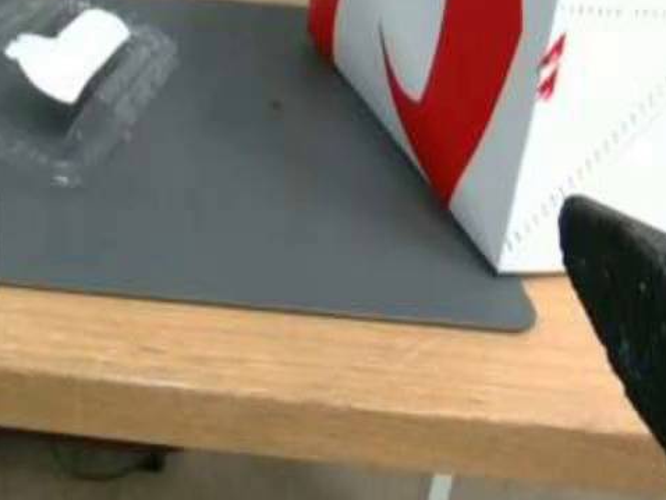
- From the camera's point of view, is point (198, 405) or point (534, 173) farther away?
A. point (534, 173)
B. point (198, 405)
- A
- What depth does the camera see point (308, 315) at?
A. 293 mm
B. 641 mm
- A
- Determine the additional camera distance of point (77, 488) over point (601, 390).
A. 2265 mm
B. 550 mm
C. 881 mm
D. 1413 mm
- C
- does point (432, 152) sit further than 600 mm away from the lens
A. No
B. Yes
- A
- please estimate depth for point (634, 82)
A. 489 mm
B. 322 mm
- B
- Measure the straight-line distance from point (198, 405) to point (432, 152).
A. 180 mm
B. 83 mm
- A
